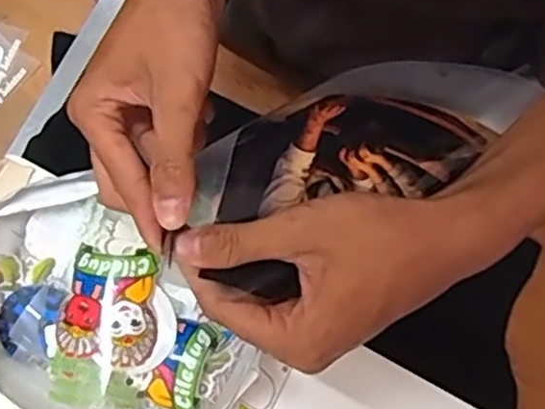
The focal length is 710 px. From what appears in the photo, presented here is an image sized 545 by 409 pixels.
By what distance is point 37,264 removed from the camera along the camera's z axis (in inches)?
18.65

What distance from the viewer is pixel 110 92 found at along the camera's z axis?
0.343 meters

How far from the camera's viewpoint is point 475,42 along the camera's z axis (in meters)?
0.451

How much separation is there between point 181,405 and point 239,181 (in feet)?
0.566

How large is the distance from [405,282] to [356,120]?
0.098m

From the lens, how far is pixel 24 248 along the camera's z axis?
0.475m

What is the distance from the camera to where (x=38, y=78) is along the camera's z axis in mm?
684

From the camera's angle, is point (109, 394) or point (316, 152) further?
point (109, 394)

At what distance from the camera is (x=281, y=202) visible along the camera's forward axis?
0.368 meters

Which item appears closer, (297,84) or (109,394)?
(109,394)

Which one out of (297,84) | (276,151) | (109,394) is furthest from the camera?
(297,84)

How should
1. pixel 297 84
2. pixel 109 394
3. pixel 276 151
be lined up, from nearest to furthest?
pixel 276 151
pixel 109 394
pixel 297 84

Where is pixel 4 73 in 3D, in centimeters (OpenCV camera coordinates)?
(-26.9, -13.1, 68.0)

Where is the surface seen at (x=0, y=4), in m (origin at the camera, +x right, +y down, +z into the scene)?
(-0.282, -0.208, 0.697)

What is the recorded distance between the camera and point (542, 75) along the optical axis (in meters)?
0.464

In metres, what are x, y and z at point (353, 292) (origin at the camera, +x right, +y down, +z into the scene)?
(0.035, 0.039, 0.335)

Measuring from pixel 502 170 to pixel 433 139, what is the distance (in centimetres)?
6.6

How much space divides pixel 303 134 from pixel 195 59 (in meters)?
0.083

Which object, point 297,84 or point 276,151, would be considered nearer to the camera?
point 276,151

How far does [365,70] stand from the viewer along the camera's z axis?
1.415 feet

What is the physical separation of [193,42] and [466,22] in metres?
0.186

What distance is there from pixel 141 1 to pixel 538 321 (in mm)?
553

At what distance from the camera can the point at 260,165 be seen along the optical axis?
1.233ft
